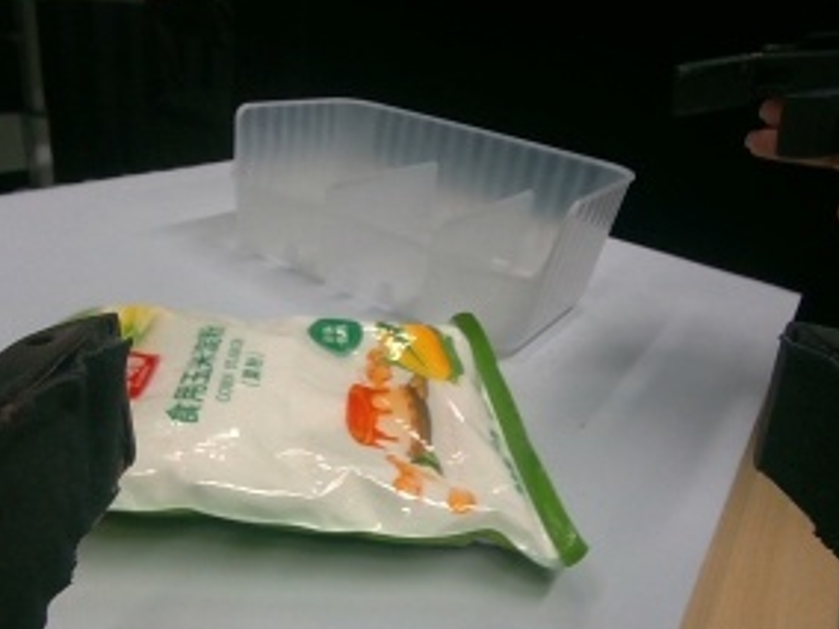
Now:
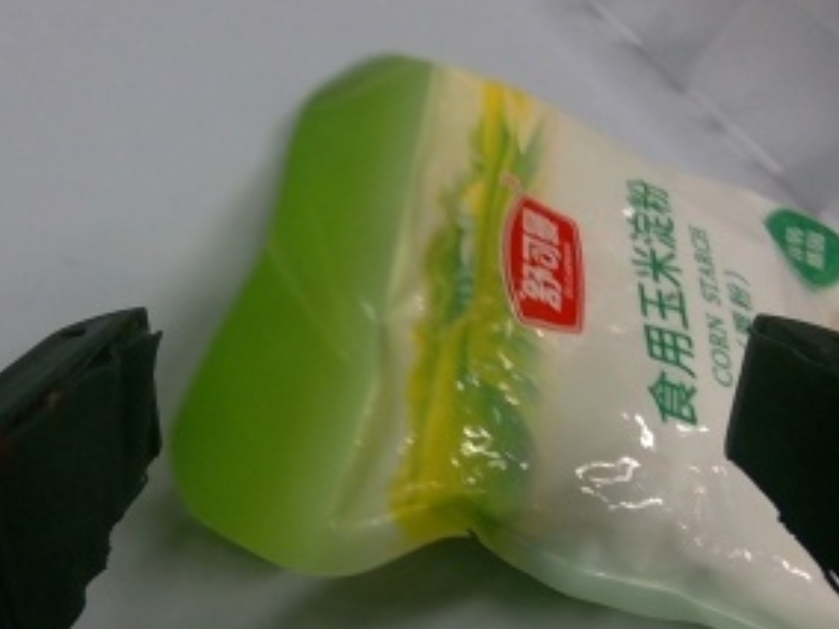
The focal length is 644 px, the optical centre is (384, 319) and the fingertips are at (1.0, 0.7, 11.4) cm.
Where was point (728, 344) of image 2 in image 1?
[233, 383]
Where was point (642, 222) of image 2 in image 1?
[201, 345]
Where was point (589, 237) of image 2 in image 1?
[163, 359]
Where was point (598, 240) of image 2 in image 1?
[168, 359]
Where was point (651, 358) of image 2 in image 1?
[174, 398]
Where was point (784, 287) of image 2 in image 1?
[301, 354]
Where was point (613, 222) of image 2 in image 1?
[181, 349]
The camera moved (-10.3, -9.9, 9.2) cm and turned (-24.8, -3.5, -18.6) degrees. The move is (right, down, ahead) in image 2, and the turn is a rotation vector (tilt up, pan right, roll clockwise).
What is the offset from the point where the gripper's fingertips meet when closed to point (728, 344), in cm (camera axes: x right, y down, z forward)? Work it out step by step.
In image 1: (233, 383)
Lens distortion: small
Corrected for the turn = (233, 383) rotated by (24.8, 3.5, 18.6) degrees = (299, 52)
Shift in x = 299 - 728 = -429 px
Pixels from centre = 299 - 384 = -85 px
Depth = (focal length * move right - pixels from centre * move ahead) / shift = (644 * (-10.3) - (-85) * 9.2) / (-429) = (-6633.2 - (-782)) / (-429) = -5851.2 / (-429) = 13.6 cm
Right of the camera = (x - centre x) * depth / focal length = (728 - 384) * 13.6 / 644 = 7.3 cm
Down from the camera = (y - centre y) * depth / focal length = (344 - 319) * 13.6 / 644 = 0.5 cm
Offset = (right, down, depth) - fingertips = (7.3, 0.5, 13.6) - (1.0, 0.7, 11.4) = (6.3, -0.2, 2.2) cm
Would closing now pinch that exact spot? no
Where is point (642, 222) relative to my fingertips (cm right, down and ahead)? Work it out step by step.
In image 1: (201, 345)
Lens distortion: small
Corrected for the turn = (201, 345) rotated by (24.8, 3.5, 18.6) degrees = (276, -2)
Shift in x = 276 - 642 = -366 px
Pixels from centre = 276 - 384 = -108 px
Depth = (focal length * move right - pixels from centre * move ahead) / shift = (644 * (-10.3) - (-108) * 9.2) / (-366) = (-6633.2 - (-993.6)) / (-366) = -5639.6 / (-366) = 15.4 cm
Right of the camera = (x - centre x) * depth / focal length = (642 - 384) * 15.4 / 644 = 6.2 cm
Down from the camera = (y - centre y) * depth / focal length = (222 - 319) * 15.4 / 644 = -2.3 cm
Offset = (right, down, depth) - fingertips = (6.2, -2.3, 15.4) - (1.0, 0.7, 11.4) = (5.2, -3.0, 4.0) cm
Would closing now pinch that exact spot? no
